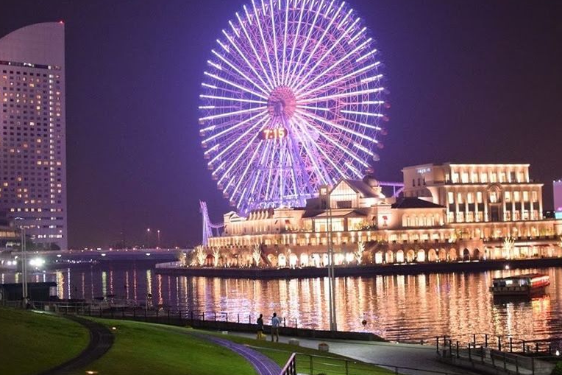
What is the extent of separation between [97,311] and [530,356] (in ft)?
129

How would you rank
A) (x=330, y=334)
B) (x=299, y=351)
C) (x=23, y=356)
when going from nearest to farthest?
(x=23, y=356), (x=299, y=351), (x=330, y=334)

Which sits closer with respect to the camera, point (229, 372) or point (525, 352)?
point (229, 372)

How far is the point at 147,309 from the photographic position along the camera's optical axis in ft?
254

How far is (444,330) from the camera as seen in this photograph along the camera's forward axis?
238ft

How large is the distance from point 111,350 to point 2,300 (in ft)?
158

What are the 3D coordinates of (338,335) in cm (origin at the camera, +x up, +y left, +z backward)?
(-868, -339, -5488)

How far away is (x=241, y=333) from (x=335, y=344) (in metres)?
9.47

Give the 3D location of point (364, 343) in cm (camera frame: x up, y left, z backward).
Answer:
(-854, -457, -5123)

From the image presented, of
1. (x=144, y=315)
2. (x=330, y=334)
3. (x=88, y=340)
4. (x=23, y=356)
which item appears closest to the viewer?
(x=23, y=356)

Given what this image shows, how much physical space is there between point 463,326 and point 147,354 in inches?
1863

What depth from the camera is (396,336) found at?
230 feet

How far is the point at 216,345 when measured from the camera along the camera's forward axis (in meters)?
40.8

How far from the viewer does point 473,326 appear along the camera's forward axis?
7572 cm

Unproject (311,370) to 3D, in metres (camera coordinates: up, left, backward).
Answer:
(-6.30, -1.05, -32.20)

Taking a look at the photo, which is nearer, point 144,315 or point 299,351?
point 299,351

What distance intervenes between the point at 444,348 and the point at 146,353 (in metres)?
18.1

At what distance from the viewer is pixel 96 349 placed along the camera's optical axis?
32525 mm

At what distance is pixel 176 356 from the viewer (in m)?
34.1

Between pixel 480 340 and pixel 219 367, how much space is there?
37007 millimetres

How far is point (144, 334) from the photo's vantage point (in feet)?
130

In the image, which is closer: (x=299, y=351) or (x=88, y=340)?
(x=88, y=340)

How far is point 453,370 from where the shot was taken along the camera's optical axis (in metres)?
41.4
